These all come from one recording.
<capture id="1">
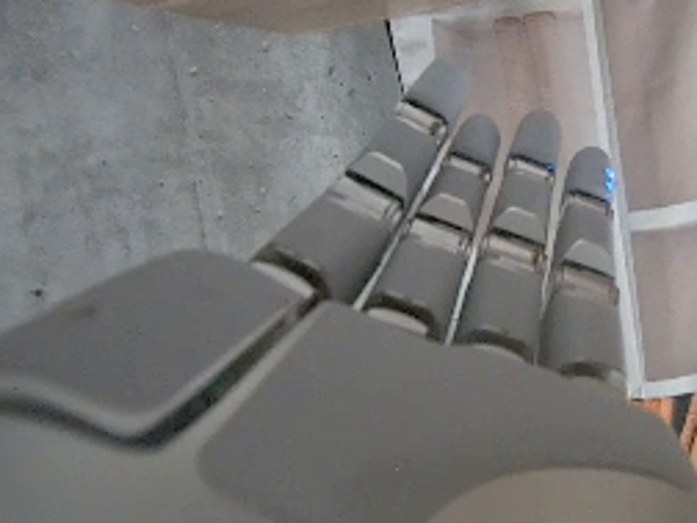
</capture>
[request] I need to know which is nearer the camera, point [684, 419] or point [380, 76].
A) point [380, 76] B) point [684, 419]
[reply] B
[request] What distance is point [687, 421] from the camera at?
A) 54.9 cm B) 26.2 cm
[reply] A
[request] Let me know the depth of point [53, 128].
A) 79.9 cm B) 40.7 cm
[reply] B
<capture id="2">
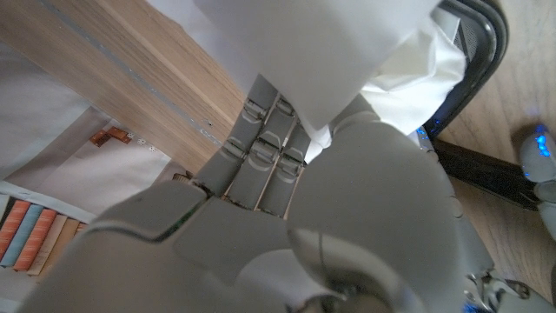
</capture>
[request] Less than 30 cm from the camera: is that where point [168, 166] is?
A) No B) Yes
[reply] A
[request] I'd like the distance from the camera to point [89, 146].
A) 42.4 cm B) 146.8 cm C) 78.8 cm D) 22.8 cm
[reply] A
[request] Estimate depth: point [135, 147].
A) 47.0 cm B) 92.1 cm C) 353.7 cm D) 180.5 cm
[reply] A
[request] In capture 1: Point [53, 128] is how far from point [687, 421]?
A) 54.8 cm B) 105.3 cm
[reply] A
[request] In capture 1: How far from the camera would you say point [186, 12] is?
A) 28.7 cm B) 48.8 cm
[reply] B
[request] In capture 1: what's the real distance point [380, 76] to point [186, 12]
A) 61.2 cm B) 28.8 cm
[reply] B
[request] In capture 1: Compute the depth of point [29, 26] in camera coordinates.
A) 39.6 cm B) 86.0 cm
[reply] A
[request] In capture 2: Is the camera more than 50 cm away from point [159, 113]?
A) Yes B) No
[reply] B
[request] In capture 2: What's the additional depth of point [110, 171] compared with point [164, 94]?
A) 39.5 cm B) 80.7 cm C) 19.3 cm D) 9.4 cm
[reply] C
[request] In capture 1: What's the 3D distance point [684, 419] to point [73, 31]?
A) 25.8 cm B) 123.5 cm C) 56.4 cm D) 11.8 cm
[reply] C
